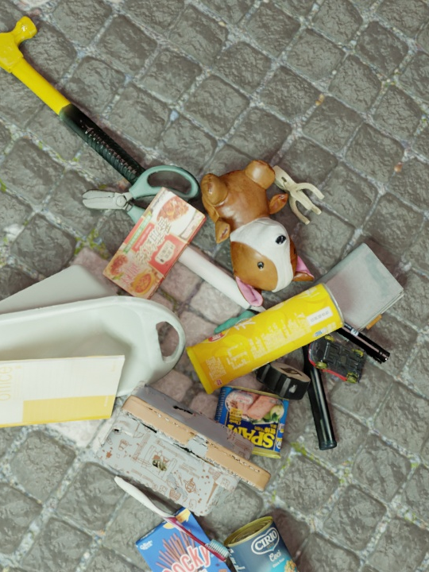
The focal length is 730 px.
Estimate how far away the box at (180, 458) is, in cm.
88.9
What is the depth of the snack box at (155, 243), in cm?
103.6
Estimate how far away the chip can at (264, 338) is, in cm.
100.4
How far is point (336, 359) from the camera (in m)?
1.039
